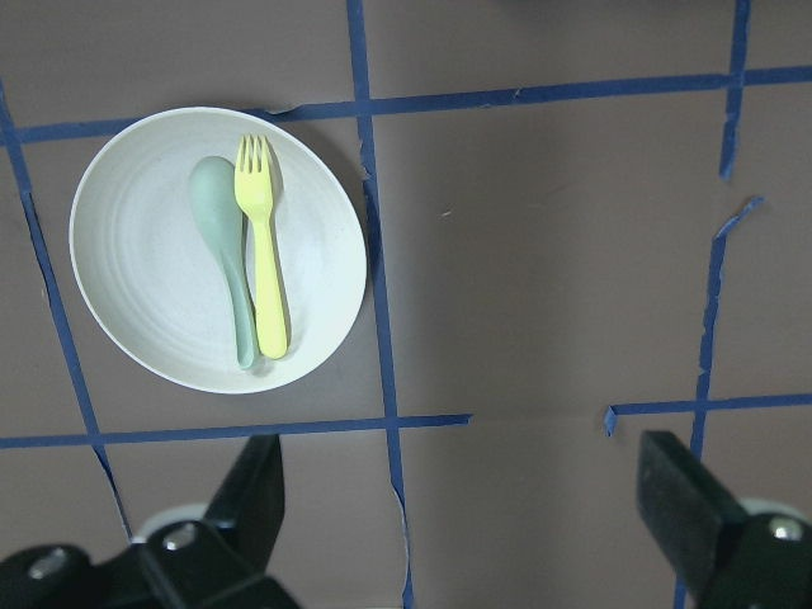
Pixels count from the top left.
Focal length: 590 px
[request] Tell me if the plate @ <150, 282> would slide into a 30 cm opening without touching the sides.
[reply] yes
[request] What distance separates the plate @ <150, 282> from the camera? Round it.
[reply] Roughly 42 cm.
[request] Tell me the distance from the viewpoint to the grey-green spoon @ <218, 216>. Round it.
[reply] Close to 40 cm.
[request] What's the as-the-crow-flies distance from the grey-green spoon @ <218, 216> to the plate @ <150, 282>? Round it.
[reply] Approximately 8 cm.
